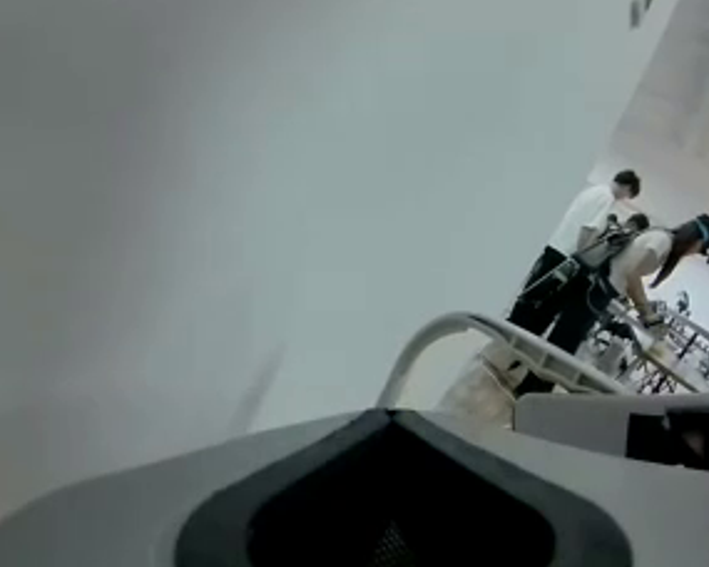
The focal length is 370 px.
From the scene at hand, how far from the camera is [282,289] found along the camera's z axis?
30.0 centimetres

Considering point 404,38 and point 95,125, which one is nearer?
point 95,125

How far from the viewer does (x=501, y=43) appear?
0.943 ft

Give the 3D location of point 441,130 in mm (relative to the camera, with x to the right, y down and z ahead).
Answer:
(77, -136, 310)

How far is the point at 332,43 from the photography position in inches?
7.31

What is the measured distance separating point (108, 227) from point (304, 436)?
0.15 metres

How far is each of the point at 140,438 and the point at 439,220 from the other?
36.5 centimetres

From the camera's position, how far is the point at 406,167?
1.014ft

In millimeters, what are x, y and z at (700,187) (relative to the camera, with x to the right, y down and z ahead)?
(4454, -1109, 3620)

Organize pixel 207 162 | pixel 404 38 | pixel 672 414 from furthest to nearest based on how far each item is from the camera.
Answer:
pixel 404 38 → pixel 207 162 → pixel 672 414

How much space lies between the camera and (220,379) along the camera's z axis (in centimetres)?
32.1

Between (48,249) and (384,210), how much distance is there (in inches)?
9.83

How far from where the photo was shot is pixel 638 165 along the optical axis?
412.4cm

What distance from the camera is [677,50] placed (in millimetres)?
2346

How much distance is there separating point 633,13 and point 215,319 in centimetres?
82.0

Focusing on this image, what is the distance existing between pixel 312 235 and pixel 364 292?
0.13 meters

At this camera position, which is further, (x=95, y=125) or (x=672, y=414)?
(x=95, y=125)

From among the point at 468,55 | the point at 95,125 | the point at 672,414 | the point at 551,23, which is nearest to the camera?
the point at 672,414

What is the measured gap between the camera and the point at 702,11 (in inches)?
69.01

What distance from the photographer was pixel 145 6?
118 millimetres

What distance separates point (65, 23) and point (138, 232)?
0.11 metres

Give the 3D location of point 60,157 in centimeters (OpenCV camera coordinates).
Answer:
(-12.7, -5.0, 13.4)
